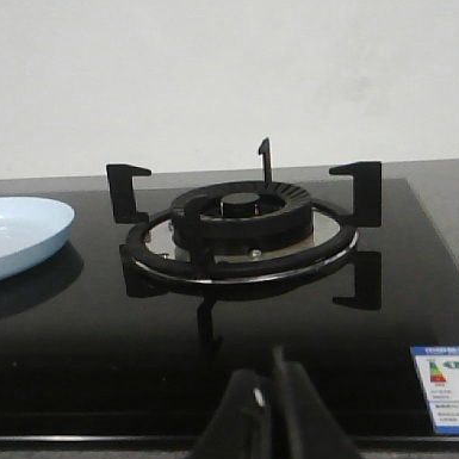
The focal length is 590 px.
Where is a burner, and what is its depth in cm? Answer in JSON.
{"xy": [250, 230], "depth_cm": 40.5}
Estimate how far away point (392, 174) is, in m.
0.655
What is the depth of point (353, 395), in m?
0.262
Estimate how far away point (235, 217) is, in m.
0.436
